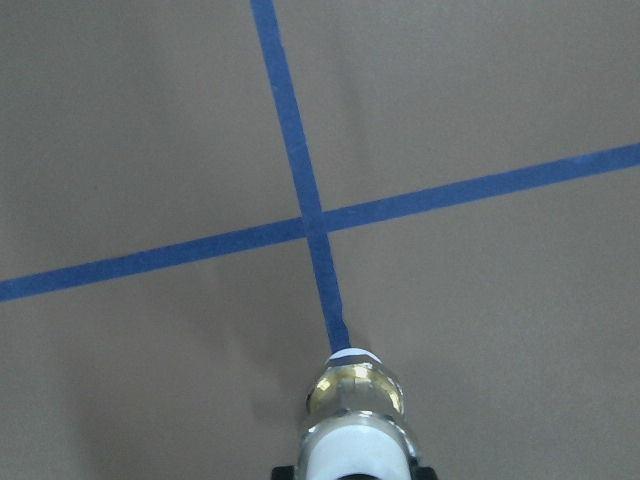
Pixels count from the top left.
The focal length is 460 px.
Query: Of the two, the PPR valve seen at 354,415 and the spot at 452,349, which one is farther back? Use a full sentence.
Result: Of the two, the PPR valve seen at 354,415 and the spot at 452,349, the farther is the spot at 452,349.
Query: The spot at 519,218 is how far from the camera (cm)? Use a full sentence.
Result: Along the camera's viewing axis, the spot at 519,218 is 21.1 centimetres out.
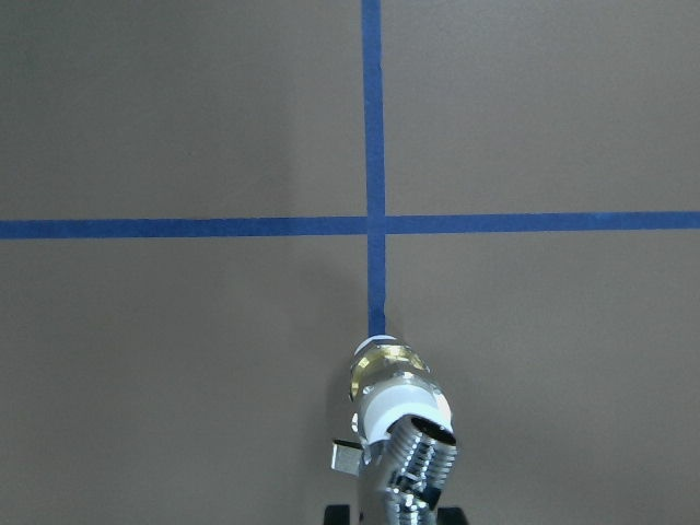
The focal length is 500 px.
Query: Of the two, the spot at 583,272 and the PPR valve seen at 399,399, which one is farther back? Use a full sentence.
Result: Of the two, the spot at 583,272 and the PPR valve seen at 399,399, the farther is the spot at 583,272.
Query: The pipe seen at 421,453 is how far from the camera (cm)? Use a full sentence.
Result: Along the camera's viewing axis, the pipe seen at 421,453 is 15.9 centimetres out.
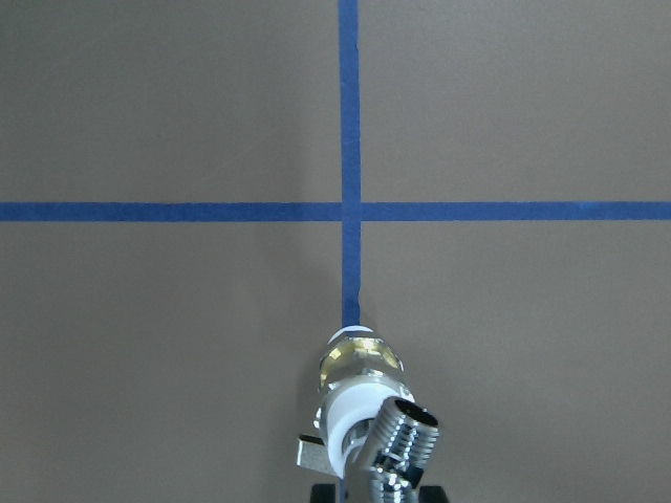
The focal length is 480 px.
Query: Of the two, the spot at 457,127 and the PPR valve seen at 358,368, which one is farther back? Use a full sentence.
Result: Of the two, the spot at 457,127 and the PPR valve seen at 358,368, the farther is the spot at 457,127.
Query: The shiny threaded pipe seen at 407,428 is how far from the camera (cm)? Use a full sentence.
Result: Along the camera's viewing axis, the shiny threaded pipe seen at 407,428 is 14.0 centimetres out.
